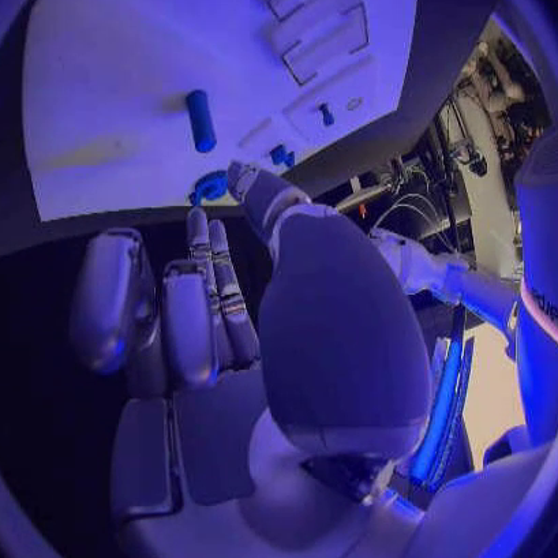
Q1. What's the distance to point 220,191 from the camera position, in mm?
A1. It's about 277 mm away.

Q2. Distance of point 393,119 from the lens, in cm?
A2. I'd estimate 27.0 cm.

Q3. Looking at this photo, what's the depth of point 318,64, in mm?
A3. I'd estimate 108 mm.

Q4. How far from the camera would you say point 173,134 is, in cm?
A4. The depth is 13.6 cm.

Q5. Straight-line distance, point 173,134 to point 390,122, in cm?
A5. About 38.6 cm, straight-line.

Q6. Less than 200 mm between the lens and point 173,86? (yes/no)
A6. Yes.

